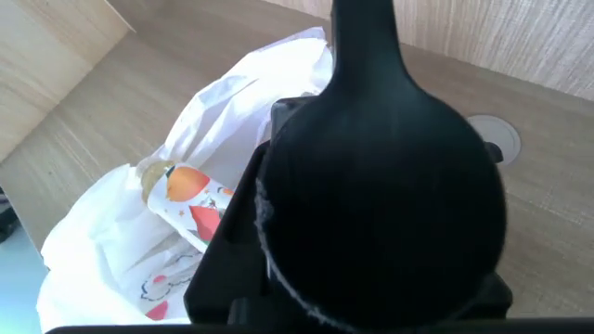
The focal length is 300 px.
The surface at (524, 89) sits 303 mm from the camera.
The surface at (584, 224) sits 241 mm from the camera.
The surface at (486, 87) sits 315 mm from the camera.
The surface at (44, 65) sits 483 mm from the camera.
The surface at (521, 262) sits 241 mm from the camera.
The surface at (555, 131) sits 278 mm from the camera.
